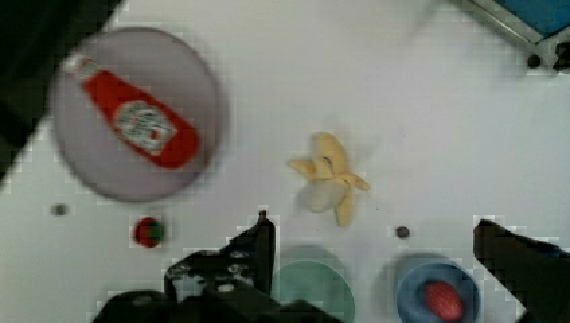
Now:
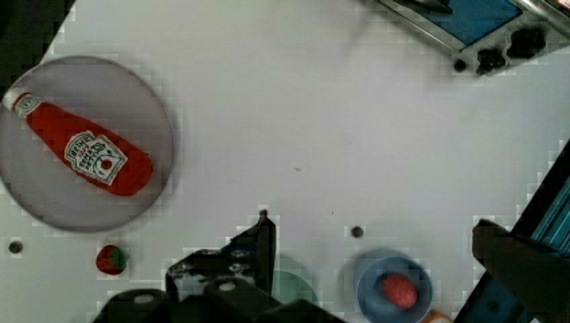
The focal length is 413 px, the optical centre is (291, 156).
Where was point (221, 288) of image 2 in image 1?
on the gripper
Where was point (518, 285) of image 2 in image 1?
on the gripper
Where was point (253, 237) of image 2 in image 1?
on the gripper
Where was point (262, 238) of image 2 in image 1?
on the gripper
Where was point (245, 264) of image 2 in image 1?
on the gripper
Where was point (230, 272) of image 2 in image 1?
on the gripper
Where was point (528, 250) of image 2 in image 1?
on the gripper
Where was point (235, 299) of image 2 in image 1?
on the gripper
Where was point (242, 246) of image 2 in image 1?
on the gripper
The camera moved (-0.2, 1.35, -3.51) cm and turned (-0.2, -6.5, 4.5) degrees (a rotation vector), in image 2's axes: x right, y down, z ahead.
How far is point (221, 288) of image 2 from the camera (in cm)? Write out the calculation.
Same point in image 1: it moves with the camera, so can't triangulate
Depth by eye ≈ 10.0 cm
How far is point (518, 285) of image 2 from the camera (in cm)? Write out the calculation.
Same point in image 1: it moves with the camera, so can't triangulate
Depth by eye ≈ 13.9 cm
